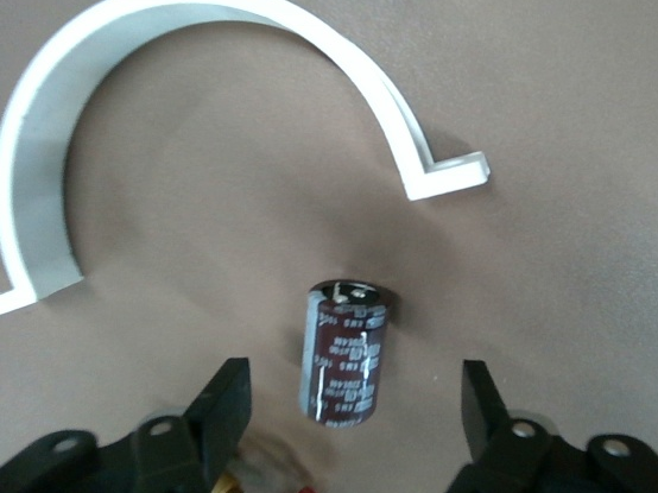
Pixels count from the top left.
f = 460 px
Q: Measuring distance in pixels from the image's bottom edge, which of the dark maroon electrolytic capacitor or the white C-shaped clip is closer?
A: the dark maroon electrolytic capacitor
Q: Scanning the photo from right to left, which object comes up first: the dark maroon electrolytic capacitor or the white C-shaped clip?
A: the dark maroon electrolytic capacitor
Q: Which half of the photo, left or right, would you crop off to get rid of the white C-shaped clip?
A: left
